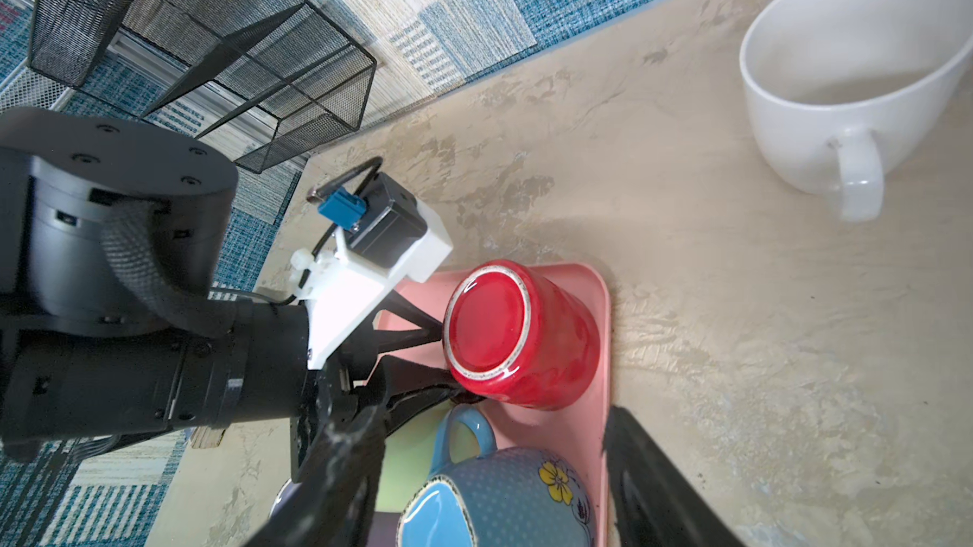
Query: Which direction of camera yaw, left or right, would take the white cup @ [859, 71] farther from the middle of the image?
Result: left
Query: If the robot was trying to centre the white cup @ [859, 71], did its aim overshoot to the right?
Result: no
